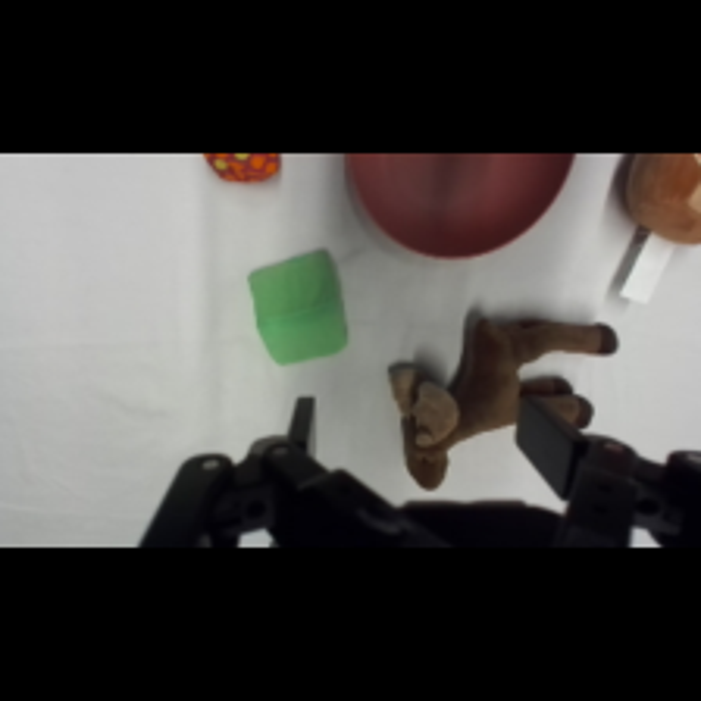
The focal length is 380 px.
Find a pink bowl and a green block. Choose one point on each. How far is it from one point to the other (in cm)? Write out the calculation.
Pink bowl: at (458, 201), depth ≈ 35.1 cm
Green block: at (298, 308), depth ≈ 34.2 cm
Gap across the image ≈ 17.8 cm
Depth gap = 35.1 − 34.2 = 0.9 cm
Distance = √(gap across the image² + depth gap²) = √(17.8² + 0.9²) = 17.8 cm
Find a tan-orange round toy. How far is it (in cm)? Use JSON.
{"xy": [671, 189], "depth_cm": 29.1}
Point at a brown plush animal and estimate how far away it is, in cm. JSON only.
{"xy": [492, 386], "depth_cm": 35.9}
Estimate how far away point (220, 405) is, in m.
0.42
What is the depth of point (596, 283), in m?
0.38
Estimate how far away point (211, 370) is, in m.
0.41
